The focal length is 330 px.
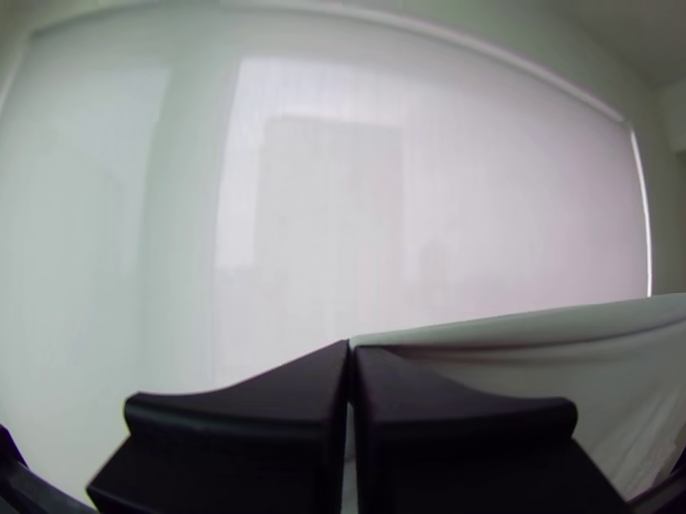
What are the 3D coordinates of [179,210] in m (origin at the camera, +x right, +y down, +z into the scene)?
(-0.247, -0.070, 0.453)

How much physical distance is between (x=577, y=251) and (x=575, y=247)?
0.01 meters

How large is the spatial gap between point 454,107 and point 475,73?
11.4cm

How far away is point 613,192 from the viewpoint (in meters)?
0.62

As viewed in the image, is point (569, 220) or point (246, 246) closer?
point (246, 246)

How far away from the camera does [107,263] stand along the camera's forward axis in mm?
427

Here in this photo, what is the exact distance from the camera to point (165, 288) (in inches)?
17.61

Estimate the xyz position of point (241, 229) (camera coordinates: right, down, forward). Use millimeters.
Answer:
(-150, -40, 472)

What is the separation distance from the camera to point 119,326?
0.43 meters

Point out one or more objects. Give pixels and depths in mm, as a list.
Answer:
- large white blind (316, 208): 495 mm

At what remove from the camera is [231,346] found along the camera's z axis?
1.528ft

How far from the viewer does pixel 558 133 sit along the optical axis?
0.59 m

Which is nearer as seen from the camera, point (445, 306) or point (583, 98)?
point (445, 306)

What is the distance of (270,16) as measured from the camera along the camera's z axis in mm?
486

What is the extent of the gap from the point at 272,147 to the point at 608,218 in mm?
775

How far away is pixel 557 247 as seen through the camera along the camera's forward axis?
0.57m

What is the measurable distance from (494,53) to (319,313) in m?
0.66
